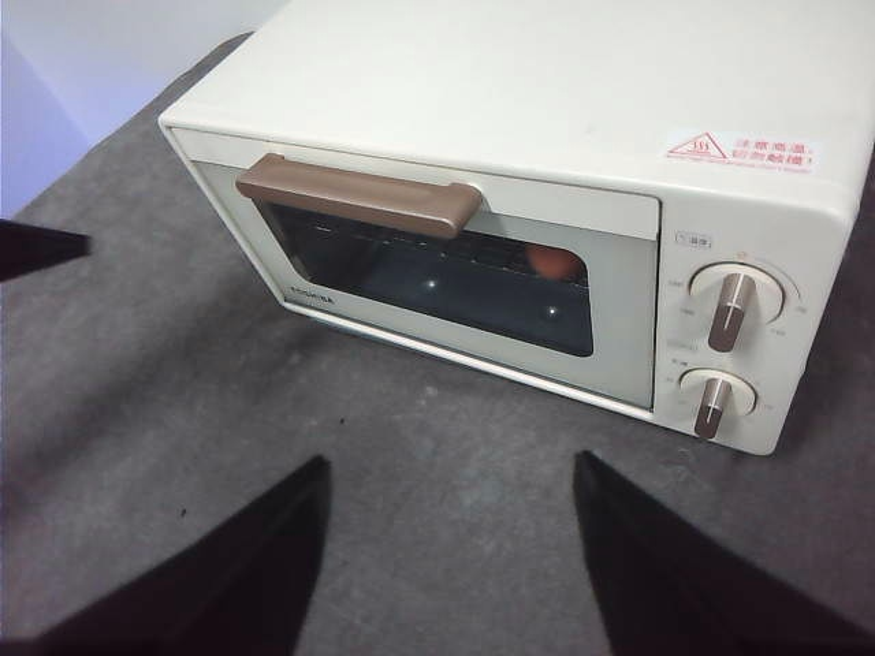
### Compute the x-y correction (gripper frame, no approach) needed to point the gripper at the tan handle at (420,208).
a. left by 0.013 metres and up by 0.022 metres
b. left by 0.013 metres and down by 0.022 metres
a. left by 0.013 metres and up by 0.022 metres

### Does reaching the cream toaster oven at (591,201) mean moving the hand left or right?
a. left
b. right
b. right

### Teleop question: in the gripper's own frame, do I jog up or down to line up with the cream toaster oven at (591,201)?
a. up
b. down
a. up

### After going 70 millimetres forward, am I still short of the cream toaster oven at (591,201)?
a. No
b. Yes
b. Yes

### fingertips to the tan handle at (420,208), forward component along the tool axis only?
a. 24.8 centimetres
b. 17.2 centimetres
b. 17.2 centimetres

